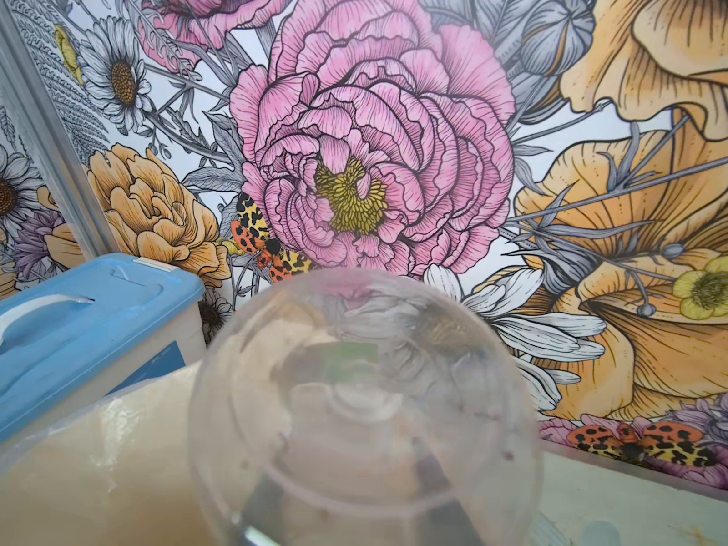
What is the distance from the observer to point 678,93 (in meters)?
0.268

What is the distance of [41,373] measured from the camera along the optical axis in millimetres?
298

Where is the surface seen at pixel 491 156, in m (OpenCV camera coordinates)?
(0.127, -0.109, 0.322)

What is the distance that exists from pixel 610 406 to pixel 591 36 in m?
0.401

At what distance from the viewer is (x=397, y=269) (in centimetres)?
40.9

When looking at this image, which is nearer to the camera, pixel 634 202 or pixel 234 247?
pixel 634 202

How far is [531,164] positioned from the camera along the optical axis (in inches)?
12.47

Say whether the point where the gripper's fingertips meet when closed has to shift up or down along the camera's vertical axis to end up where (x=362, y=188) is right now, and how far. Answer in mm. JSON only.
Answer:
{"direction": "up", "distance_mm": 147}

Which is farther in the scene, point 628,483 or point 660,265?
point 628,483

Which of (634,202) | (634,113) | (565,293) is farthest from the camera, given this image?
(565,293)

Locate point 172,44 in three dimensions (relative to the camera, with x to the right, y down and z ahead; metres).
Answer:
(-0.223, -0.246, 0.352)

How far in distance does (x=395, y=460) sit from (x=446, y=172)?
281 millimetres

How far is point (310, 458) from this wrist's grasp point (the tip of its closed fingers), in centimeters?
4.7

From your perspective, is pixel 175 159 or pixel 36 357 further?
pixel 175 159

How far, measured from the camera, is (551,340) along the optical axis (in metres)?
0.397

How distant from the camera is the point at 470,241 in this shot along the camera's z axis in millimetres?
367

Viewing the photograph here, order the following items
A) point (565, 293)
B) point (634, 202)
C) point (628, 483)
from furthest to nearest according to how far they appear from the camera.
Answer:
1. point (628, 483)
2. point (565, 293)
3. point (634, 202)

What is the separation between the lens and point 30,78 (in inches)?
16.24

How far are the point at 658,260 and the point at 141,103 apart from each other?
2.060 ft

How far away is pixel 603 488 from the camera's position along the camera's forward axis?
1.293ft

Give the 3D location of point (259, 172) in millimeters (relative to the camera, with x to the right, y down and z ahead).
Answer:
(-139, -122, 398)

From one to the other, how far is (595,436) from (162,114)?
0.725 m

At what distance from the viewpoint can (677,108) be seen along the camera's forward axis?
272 mm

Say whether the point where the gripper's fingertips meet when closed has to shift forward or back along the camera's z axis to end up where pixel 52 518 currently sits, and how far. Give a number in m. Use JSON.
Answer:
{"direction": "forward", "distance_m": 0.053}

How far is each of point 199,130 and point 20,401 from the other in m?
0.335

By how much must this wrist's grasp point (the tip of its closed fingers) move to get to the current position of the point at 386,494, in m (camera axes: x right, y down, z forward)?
(0.014, 0.031, 0.031)

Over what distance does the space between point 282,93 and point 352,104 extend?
0.082 m
